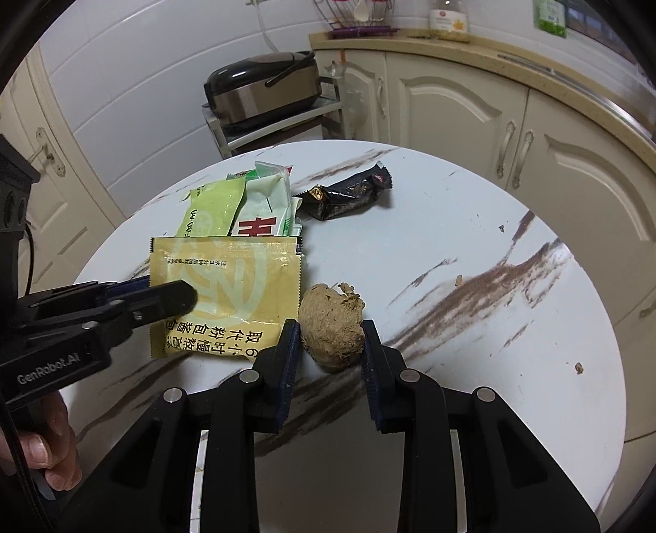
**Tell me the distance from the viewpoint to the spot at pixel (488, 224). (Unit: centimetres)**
It's roughly 16.0 centimetres from the lens.

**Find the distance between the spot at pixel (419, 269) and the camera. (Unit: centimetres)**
Depth: 15.0 centimetres.

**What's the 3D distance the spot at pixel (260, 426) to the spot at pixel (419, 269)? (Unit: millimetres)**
About 124 millimetres.

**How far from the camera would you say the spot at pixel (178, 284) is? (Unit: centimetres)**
12.7 centimetres, roughly.

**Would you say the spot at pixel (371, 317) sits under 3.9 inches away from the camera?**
no

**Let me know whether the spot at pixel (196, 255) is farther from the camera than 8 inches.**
no

